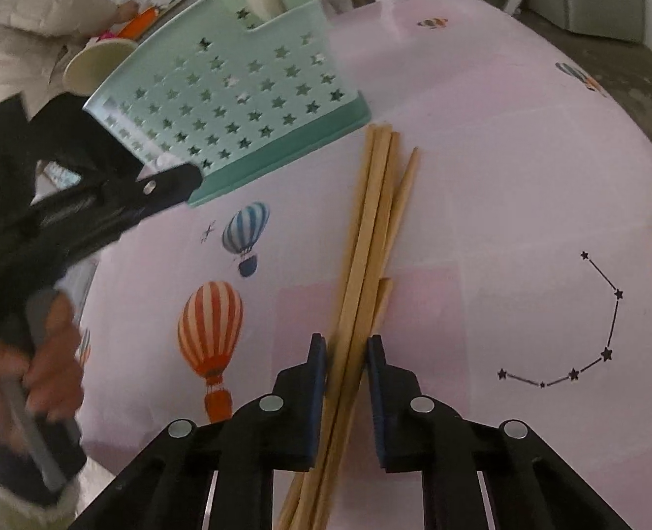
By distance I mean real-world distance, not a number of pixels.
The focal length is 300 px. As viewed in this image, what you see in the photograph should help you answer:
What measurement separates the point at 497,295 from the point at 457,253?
0.092ft

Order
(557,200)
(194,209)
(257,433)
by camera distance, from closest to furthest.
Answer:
(257,433), (557,200), (194,209)

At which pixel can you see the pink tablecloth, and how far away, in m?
[515, 172], 0.135 m

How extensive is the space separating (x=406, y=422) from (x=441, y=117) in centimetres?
18.8

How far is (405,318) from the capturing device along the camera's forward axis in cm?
12.8

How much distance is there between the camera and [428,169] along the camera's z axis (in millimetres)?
162

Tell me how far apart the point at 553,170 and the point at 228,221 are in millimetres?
218

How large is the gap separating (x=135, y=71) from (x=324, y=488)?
0.249m

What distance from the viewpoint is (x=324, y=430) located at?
0.110m

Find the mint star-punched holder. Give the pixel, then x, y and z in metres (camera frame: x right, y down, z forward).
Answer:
(239,108), at (-0.060, -0.105, 0.179)

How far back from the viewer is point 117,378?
0.649 feet

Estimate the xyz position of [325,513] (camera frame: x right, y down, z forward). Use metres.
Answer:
(-0.003, 0.103, 0.094)

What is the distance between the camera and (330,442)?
10.8 cm

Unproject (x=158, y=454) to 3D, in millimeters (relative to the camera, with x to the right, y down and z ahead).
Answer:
(-43, 46, 56)

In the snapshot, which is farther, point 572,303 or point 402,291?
point 402,291

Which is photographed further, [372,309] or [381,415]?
[372,309]

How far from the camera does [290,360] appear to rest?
14.2cm

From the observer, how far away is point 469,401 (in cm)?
9.9

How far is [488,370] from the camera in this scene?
10.1cm
